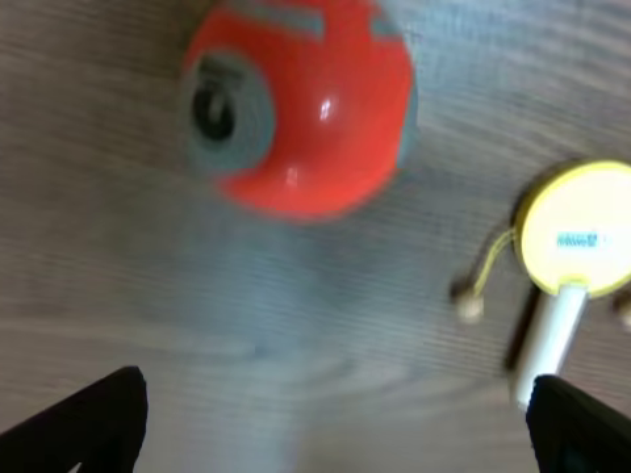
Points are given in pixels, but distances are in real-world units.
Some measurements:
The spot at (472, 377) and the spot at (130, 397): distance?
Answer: ~14.9cm
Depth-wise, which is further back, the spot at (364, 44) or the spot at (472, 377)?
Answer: The spot at (472, 377) is further away.
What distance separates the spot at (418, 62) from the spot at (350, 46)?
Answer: Estimated: 5.7cm.
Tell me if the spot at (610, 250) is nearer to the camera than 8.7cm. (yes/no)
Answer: No.
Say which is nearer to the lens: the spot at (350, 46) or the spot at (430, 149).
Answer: That's the spot at (350, 46).
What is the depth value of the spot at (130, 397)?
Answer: 9.0cm, roughly.
